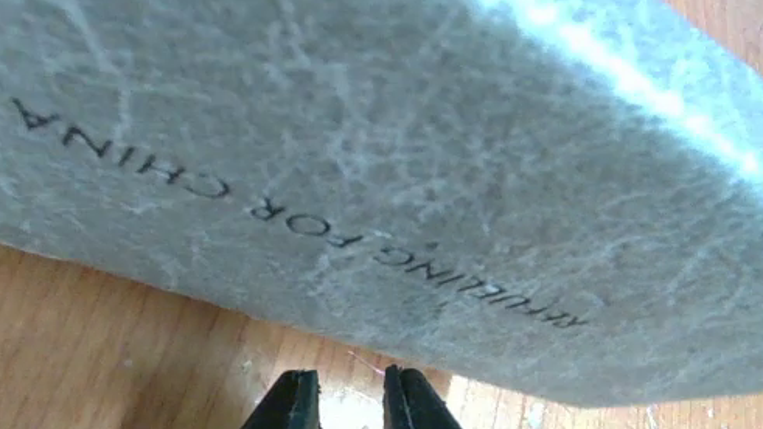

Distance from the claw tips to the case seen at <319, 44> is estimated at 72 mm.
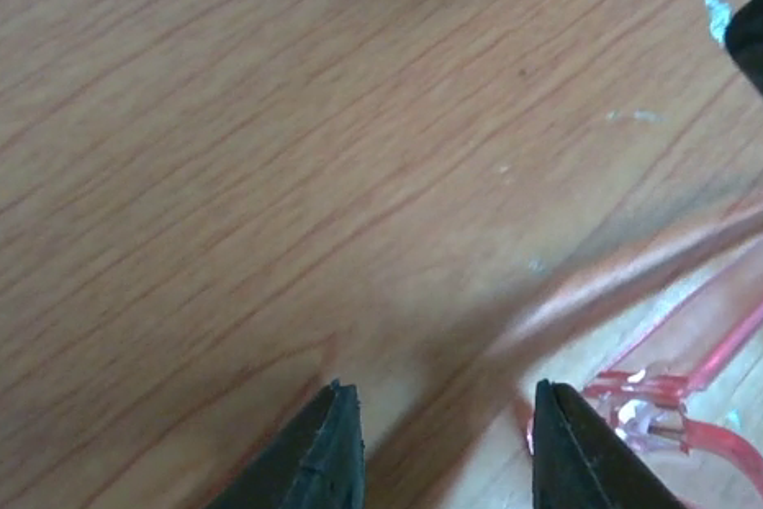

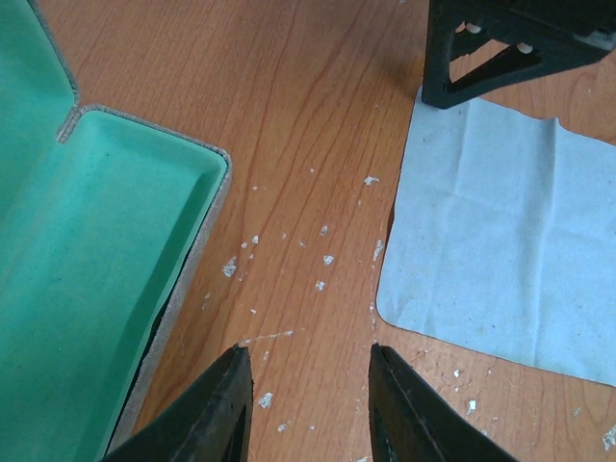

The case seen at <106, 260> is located 103 mm from the end effector's fingertips.
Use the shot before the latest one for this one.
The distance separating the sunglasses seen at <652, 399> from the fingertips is 44 mm.
